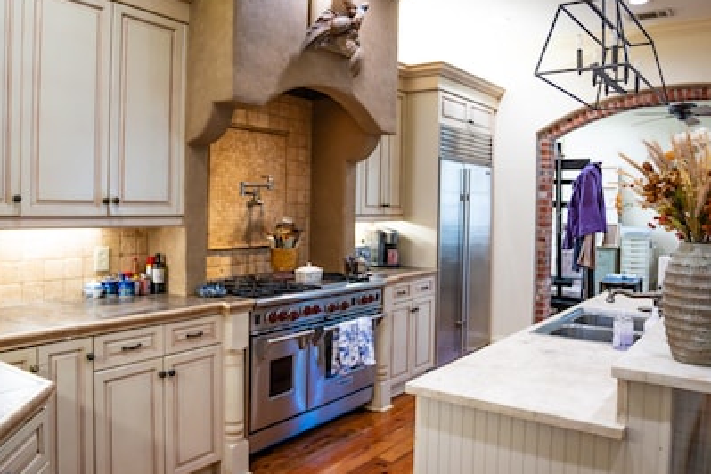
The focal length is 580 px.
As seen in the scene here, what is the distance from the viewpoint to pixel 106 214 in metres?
2.84

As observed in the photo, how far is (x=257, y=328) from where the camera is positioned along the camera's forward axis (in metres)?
3.10

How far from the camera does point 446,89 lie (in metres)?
4.72

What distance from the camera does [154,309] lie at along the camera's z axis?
2786 millimetres

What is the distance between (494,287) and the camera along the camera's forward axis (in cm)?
556

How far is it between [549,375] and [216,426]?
1786mm

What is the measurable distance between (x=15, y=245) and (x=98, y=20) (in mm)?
1113

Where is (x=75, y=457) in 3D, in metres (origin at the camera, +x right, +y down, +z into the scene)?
(-1.12, 0.88, 2.48)

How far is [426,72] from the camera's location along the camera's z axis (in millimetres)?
4605

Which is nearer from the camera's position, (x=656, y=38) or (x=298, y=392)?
(x=298, y=392)

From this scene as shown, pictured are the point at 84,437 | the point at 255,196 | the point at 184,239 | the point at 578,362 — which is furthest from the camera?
the point at 255,196

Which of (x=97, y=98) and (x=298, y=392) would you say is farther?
(x=298, y=392)

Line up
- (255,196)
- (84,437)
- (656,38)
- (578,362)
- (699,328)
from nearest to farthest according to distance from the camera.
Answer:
(699,328), (578,362), (84,437), (255,196), (656,38)

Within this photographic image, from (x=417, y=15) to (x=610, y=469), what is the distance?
4097 mm

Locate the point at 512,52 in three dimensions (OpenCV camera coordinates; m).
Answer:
(1.51, -1.76, 5.35)

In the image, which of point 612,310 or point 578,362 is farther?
point 612,310

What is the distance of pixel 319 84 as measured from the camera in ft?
11.3

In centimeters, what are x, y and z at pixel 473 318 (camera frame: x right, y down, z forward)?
(107, 72, 516)

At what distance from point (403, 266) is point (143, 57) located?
2.57 meters

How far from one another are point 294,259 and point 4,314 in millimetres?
1792

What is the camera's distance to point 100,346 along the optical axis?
2.52 meters

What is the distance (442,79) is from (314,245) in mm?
1726

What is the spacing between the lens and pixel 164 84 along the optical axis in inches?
120
